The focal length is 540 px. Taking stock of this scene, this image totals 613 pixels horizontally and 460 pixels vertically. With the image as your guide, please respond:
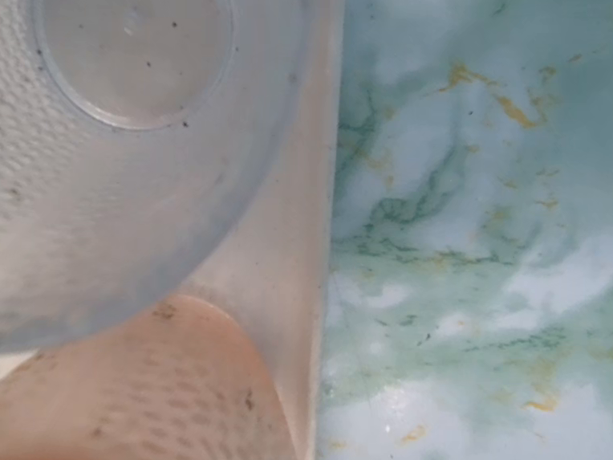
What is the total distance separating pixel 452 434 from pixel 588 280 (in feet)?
0.18

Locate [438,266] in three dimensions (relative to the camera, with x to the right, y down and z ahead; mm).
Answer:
(36, 9, 146)

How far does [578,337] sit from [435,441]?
4.9 centimetres

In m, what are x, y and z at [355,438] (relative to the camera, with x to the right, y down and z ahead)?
(0.015, 0.057, 0.159)

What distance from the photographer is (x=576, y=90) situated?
13.6 cm

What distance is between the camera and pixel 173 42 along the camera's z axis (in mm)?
122

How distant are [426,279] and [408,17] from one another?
63mm

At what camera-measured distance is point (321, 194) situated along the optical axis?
127 millimetres

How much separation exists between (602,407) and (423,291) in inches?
2.57

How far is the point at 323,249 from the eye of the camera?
0.13 metres

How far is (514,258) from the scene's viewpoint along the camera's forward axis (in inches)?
5.78

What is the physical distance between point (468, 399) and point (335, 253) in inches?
2.27

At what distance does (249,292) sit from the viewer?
0.465ft

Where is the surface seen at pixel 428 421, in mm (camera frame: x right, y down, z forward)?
(36, 52, 159)

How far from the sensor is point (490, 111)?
0.447 feet

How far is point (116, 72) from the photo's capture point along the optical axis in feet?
0.40

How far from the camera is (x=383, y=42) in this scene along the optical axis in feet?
0.43
